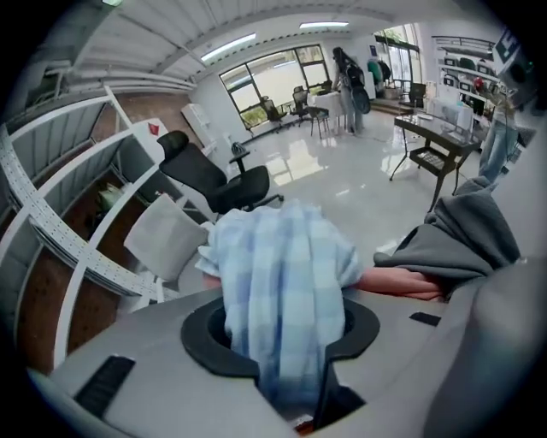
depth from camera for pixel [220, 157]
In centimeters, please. Somewhere near 289 cm.
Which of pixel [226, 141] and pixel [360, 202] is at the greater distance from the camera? Pixel [226, 141] is more distant.
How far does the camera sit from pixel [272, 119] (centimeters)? It's about 359 cm away.
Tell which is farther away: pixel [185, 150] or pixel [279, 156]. It would be pixel [279, 156].
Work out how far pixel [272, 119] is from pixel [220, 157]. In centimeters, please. About 224 cm, straight-line.
